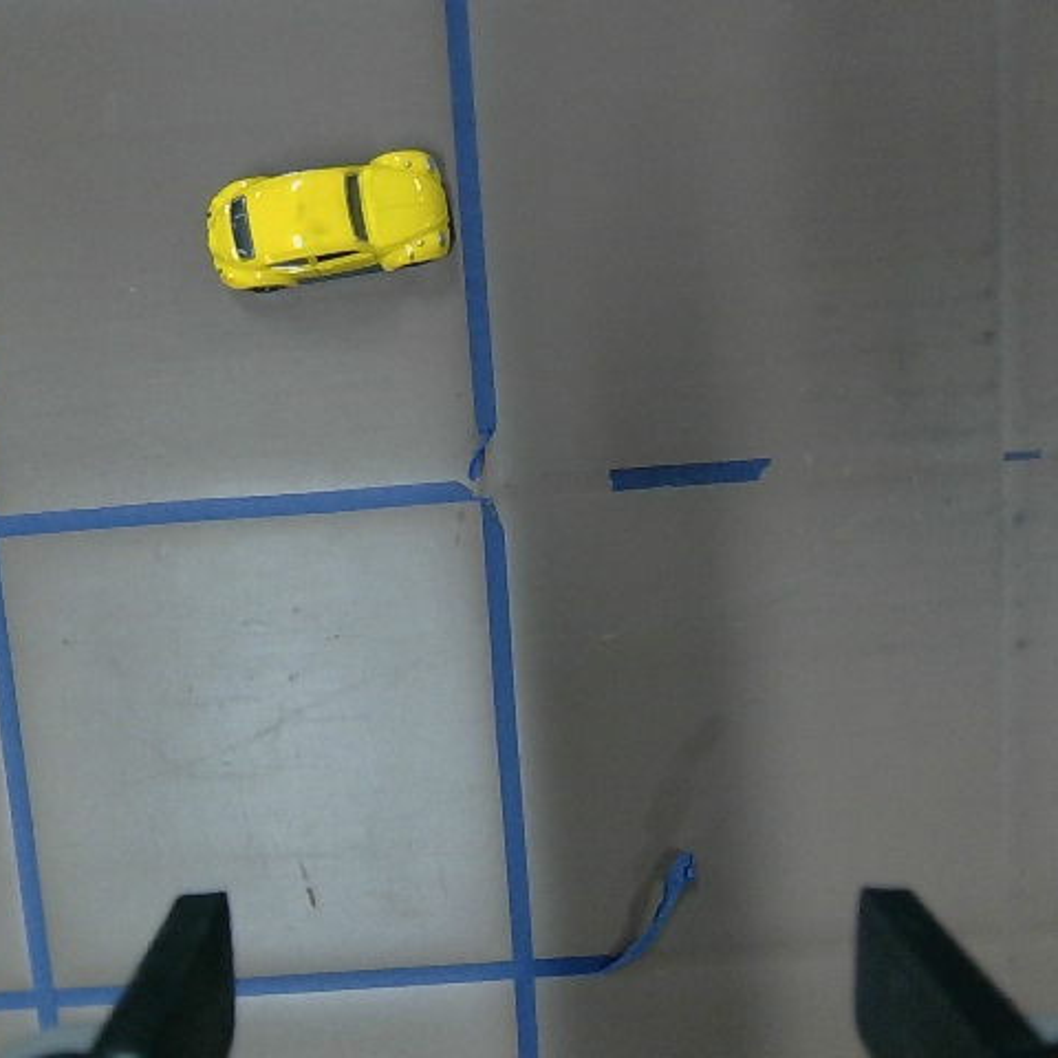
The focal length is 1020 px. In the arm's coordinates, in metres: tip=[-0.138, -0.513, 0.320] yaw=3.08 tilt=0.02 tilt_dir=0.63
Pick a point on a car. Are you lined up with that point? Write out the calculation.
Car: at (305, 225)
Where the gripper would land: (509, 571)
Gap right in the picture ≈ -0.086 m
Gap up in the picture ≈ 0.154 m
Picture right, in the arm's axes = (cos(yaw), sin(yaw)) = (cos(3.08), sin(3.08)) = (-0.998, 0.062)
Picture up, in the arm's axes = (-sin(yaw), cos(yaw)) = (-0.062, -0.998)
Move = gap right × picture right + gap up × picture up = -0.086 × (-0.998, 0.062) + 0.154 × (-0.062, -0.998) = (0.076, -0.159) m
Goal = tip + move = (-0.138, -0.513) + (0.076, -0.159) = (-0.062, -0.672) m
Length of the move = √(0.076² + (-0.159)²) = 0.176 m
Lined up (within 0.02 m)? 0.176 ≥ 0.02, so no
